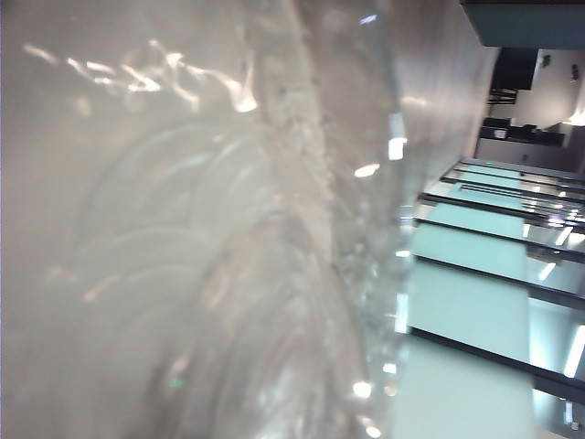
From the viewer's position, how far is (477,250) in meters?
3.110

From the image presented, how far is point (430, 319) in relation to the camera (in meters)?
2.159

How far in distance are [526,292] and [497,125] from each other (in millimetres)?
5149

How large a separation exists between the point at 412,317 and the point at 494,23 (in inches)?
151.50

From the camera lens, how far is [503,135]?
6.924 m

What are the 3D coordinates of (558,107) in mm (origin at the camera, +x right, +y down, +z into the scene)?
(4067, -1724, 6499)

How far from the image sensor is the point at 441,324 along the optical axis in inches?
84.02

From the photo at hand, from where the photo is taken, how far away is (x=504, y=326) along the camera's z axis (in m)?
2.202

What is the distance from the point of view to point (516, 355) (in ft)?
6.516

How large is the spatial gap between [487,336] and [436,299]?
0.338m

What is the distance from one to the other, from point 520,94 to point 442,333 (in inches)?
239.95

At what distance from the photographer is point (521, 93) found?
6.763 m

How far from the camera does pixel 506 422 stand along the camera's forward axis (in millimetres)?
1544

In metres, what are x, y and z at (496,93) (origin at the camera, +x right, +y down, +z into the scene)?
(3.243, -2.028, 6.810)

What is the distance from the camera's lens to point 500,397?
5.438 feet

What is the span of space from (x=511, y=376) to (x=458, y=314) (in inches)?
19.12

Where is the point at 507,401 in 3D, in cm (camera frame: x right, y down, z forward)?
(82.6, 72.3, 164.3)
